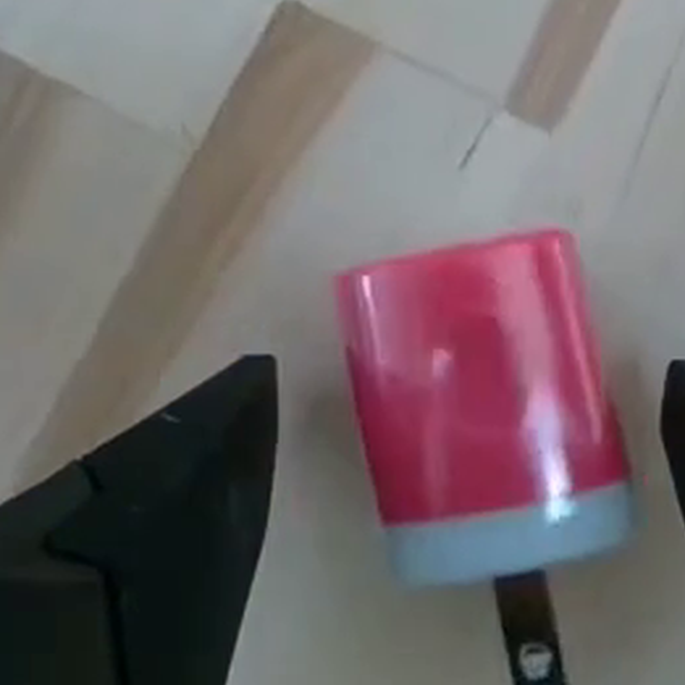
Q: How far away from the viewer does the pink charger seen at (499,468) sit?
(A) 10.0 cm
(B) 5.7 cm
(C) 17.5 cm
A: (A)
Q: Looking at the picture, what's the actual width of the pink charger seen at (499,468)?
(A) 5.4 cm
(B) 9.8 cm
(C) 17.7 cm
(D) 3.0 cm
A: (D)
